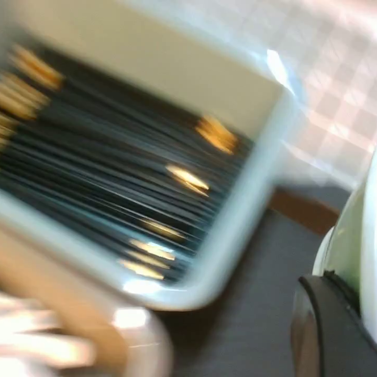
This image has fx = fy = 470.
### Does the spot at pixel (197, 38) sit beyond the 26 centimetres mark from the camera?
Yes

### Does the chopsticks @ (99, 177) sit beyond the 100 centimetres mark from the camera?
No

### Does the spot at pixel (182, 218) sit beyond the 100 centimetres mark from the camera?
No

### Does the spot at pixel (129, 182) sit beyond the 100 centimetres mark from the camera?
No

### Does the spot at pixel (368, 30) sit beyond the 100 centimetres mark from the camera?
No

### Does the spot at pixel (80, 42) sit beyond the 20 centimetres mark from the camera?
Yes

